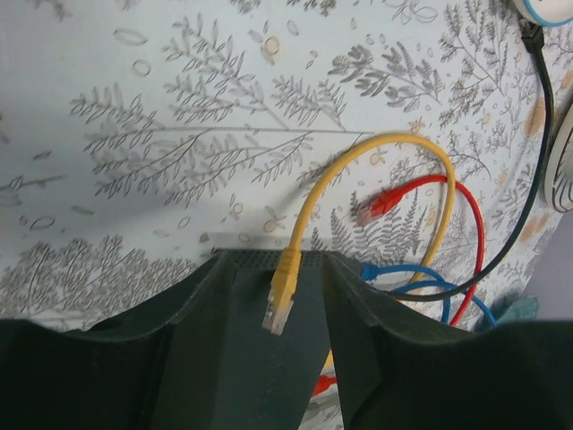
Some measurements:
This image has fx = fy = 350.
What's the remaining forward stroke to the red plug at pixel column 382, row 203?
0.08 metres.

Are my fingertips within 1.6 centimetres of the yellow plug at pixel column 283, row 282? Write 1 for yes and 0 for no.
0

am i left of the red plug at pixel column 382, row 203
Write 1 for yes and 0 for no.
1

